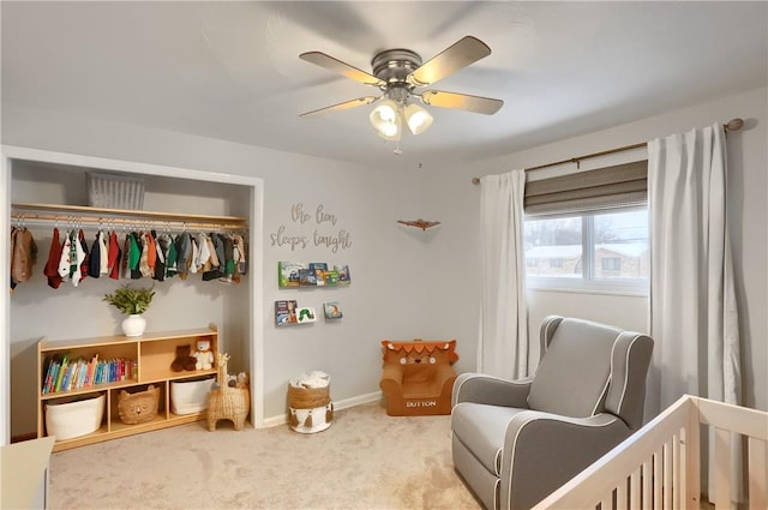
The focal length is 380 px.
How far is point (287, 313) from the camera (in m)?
3.215
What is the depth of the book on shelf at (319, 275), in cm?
338.7
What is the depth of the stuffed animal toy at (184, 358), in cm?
324.6
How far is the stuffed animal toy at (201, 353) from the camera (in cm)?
324.6
